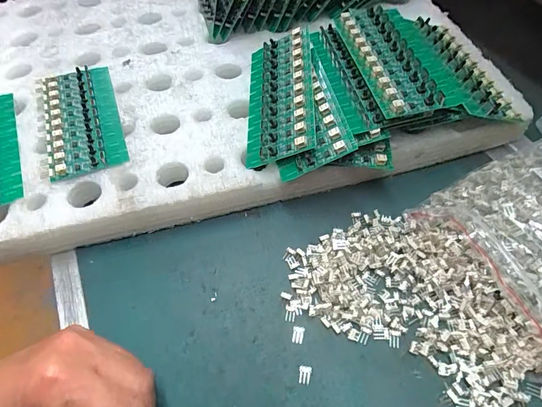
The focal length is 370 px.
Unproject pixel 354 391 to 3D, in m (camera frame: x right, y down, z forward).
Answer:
(0.053, 0.120, 0.240)

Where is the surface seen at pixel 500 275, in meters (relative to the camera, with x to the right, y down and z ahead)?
(0.162, 0.050, 0.264)

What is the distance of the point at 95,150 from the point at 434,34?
325 millimetres

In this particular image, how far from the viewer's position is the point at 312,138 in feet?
0.93

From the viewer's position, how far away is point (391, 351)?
0.824ft

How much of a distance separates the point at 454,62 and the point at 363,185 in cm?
13.8

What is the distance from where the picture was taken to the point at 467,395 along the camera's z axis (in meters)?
0.23

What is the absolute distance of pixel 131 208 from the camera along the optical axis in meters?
0.28

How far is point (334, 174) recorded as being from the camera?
0.31m

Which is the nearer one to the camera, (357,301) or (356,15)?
(357,301)

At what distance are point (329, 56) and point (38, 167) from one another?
0.27 metres

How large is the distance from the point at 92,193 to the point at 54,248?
0.172 ft

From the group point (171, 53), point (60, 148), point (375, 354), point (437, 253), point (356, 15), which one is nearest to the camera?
point (375, 354)

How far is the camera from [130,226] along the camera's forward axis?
0.30 meters

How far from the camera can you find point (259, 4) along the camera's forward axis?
393 mm

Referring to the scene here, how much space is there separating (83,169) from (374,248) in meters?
0.24

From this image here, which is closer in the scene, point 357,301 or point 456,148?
point 357,301

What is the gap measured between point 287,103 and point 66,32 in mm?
294

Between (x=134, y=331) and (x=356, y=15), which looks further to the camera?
(x=356, y=15)

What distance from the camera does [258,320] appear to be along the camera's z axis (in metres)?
0.27

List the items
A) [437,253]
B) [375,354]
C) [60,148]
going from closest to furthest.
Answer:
[375,354]
[437,253]
[60,148]

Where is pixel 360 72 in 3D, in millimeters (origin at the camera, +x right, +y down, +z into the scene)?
(74, -108, 309)

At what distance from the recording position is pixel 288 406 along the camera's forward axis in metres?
0.24
